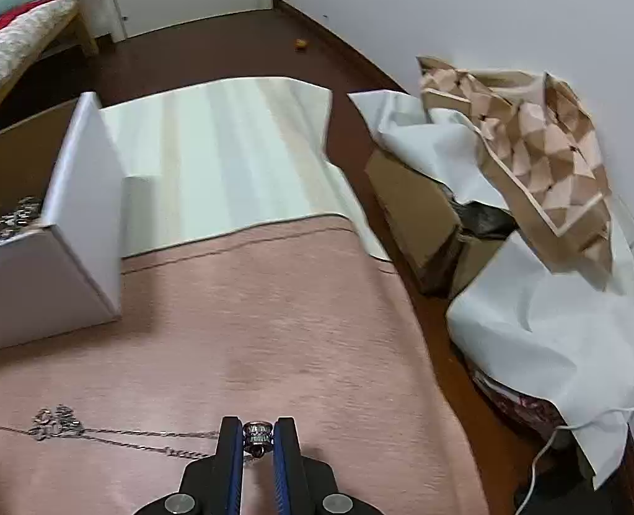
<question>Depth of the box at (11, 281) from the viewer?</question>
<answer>4.9 in.</answer>
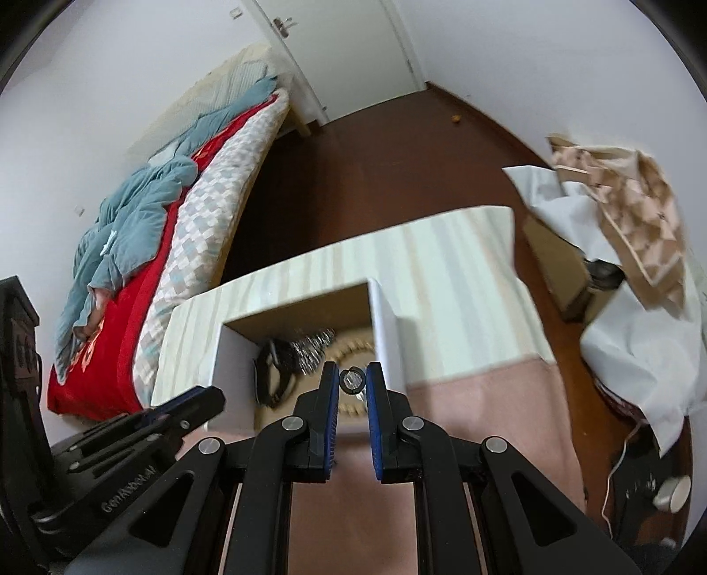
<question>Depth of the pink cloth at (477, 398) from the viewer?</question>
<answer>8.2 in.</answer>
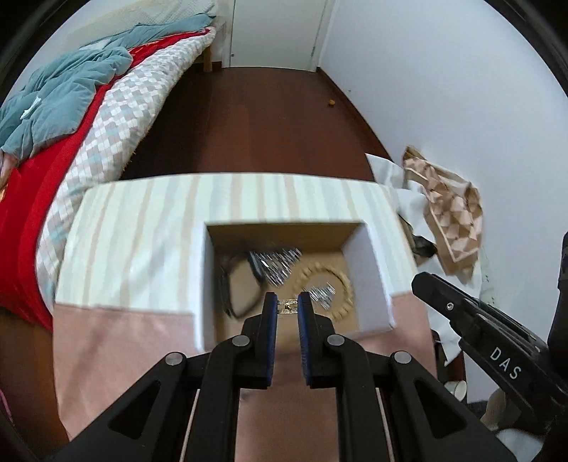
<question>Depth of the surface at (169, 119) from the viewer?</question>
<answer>41.6 in.</answer>
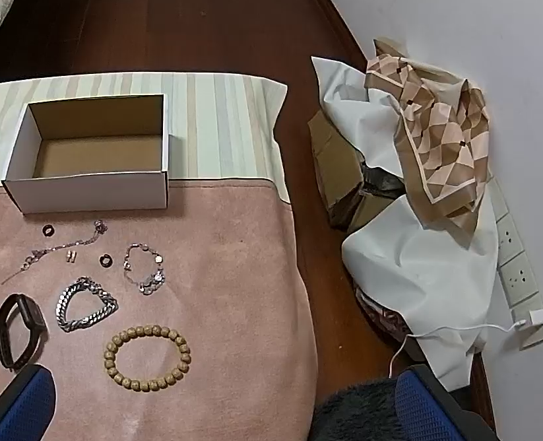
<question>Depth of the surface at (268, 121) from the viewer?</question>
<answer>23.3 in.</answer>
